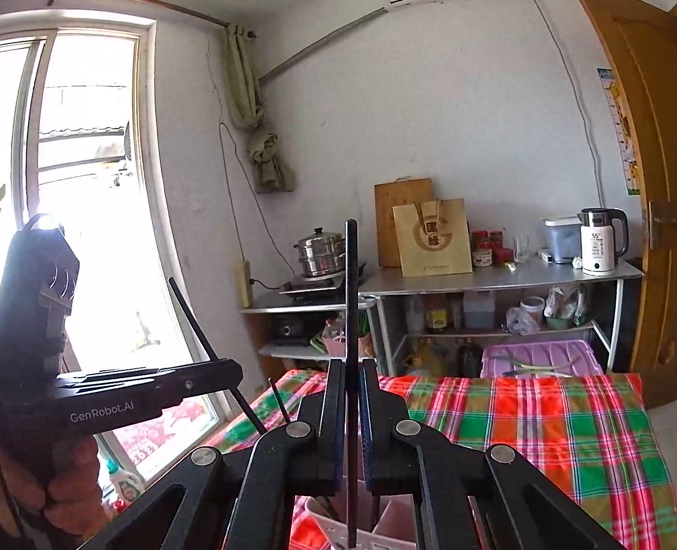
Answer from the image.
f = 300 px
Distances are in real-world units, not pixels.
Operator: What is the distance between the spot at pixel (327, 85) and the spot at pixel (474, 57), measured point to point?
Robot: That's roughly 84.1 centimetres.
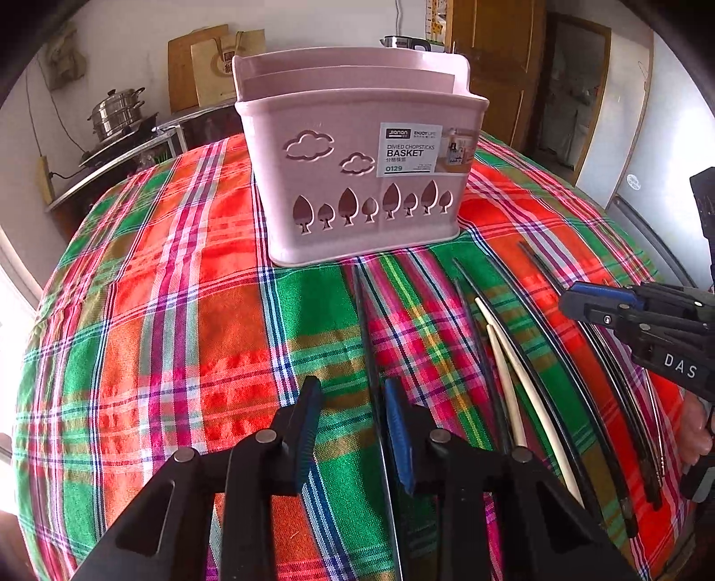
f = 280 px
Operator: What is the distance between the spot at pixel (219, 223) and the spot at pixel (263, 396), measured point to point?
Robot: That's roughly 16.0 centimetres.
